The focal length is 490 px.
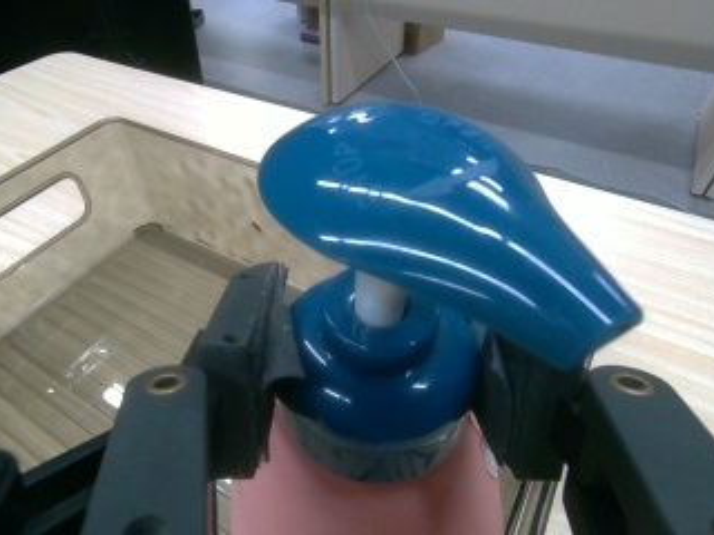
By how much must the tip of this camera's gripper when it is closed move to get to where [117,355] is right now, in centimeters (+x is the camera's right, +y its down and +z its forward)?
(-12.4, 3.9, 12.8)

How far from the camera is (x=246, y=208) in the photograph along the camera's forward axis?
25.8cm

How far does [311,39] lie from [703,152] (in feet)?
5.314

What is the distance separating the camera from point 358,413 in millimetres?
66

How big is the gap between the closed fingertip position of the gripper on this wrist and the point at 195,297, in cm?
18.2

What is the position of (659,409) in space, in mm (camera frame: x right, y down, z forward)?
(38, 18, 64)

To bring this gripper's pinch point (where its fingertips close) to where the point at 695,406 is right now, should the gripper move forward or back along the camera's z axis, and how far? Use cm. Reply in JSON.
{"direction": "forward", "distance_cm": 11.8}

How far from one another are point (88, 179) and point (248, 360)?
0.243m

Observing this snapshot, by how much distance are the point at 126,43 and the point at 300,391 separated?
1533mm

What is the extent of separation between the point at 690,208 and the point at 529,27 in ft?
2.250

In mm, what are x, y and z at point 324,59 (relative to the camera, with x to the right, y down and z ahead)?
(-113, -715, 1655)

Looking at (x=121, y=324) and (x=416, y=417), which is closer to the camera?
(x=416, y=417)

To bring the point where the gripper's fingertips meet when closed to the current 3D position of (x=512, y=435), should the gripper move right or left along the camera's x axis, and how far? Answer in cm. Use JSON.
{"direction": "right", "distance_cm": 2.2}

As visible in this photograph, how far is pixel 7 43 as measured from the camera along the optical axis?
1047 mm

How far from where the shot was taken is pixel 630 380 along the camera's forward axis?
0.070 metres

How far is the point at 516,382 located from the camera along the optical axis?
2.85 inches

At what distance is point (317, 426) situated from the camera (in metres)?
0.068

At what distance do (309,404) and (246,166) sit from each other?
189mm

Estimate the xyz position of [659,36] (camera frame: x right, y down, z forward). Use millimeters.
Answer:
(766, -588, 1282)

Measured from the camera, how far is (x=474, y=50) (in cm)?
222.1

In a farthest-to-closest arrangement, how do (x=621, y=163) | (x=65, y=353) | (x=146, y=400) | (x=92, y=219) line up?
1. (x=621, y=163)
2. (x=92, y=219)
3. (x=65, y=353)
4. (x=146, y=400)

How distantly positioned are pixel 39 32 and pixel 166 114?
99.4cm

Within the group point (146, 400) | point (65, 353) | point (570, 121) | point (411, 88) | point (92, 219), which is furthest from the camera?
point (411, 88)

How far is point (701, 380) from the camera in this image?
24.1 centimetres

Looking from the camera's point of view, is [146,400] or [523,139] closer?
[146,400]

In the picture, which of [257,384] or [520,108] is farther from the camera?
[520,108]

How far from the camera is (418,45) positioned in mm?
2091
